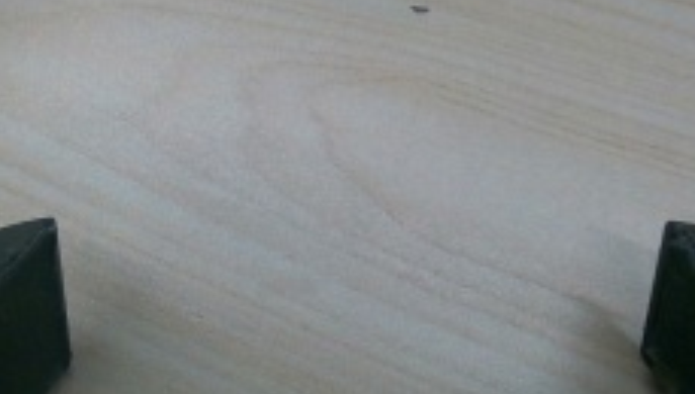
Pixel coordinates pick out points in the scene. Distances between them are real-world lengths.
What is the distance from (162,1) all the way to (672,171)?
10.1cm

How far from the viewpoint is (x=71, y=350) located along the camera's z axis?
0.096 m

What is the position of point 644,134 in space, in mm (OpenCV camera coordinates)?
(53, -11, 122)

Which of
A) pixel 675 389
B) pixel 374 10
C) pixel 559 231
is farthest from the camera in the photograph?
pixel 374 10

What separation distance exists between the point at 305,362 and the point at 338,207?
0.027 metres

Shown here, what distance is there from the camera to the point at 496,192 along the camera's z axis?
0.114 metres

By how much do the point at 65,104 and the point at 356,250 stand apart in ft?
0.196

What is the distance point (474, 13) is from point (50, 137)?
85 millimetres

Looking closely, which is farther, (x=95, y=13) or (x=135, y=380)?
(x=95, y=13)

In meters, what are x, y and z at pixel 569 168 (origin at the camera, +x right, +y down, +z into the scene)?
(0.038, -0.005, 0.118)

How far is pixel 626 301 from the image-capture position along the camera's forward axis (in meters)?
0.106

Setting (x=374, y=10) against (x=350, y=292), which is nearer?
(x=350, y=292)

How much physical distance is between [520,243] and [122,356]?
6.5 centimetres

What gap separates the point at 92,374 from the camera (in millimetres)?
94

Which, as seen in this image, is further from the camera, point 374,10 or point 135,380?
point 374,10

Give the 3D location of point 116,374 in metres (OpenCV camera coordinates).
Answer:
(-0.034, 0.026, 0.095)

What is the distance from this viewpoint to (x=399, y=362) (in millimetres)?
99

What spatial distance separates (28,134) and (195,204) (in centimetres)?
3.4

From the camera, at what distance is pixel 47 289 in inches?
3.04

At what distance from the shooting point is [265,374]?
0.317 feet

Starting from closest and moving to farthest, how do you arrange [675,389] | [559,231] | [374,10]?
[675,389], [559,231], [374,10]

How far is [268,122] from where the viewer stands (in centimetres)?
11.8

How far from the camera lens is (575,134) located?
12.1cm
